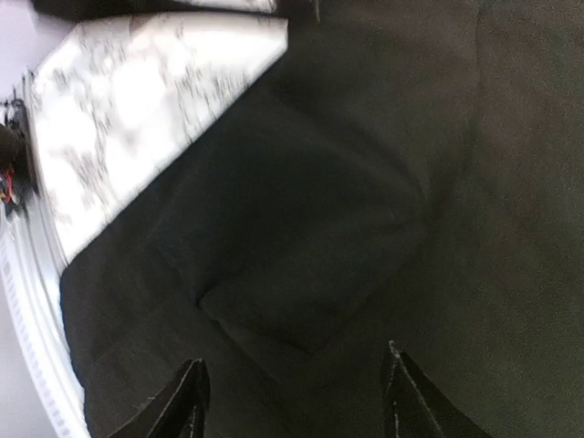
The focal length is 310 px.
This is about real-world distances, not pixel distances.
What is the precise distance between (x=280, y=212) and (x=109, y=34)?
14.36 inches

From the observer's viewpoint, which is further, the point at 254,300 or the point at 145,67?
the point at 145,67

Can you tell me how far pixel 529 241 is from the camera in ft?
0.471

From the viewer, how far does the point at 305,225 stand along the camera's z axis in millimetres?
181

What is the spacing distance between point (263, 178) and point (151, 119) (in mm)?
130

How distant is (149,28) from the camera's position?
29.7cm

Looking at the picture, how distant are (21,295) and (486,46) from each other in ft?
1.625

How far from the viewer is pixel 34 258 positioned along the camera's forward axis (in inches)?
10.04

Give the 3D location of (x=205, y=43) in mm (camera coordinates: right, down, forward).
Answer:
(-74, -163, 259)

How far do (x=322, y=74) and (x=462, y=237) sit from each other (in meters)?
0.142

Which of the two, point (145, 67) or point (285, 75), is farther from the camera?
point (145, 67)

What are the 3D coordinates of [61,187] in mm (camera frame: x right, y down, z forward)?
(-228, -30, 265)

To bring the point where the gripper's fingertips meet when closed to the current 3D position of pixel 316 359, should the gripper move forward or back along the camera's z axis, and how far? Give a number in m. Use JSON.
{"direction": "forward", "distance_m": 0.064}

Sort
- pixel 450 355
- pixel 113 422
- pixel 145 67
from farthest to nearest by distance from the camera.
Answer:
1. pixel 145 67
2. pixel 113 422
3. pixel 450 355

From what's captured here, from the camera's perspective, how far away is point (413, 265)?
158mm

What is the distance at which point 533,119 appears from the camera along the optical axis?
0.159m

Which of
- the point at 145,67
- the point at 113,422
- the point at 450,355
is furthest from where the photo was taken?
the point at 145,67

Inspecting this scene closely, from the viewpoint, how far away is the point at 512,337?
132 mm

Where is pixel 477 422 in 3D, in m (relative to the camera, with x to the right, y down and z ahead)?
(0.105, 0.111, 0.123)

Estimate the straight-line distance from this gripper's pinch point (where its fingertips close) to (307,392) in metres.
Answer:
0.075

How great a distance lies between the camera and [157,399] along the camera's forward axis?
68mm

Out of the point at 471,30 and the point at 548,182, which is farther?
the point at 471,30

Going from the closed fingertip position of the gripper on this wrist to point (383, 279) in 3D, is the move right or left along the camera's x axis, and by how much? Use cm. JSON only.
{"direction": "right", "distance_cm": 5.2}

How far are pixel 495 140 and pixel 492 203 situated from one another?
0.142 ft

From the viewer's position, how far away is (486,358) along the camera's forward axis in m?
0.133

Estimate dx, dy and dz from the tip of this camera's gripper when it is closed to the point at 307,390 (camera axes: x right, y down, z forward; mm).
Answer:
(12, 42, 60)

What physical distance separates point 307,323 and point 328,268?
32 mm
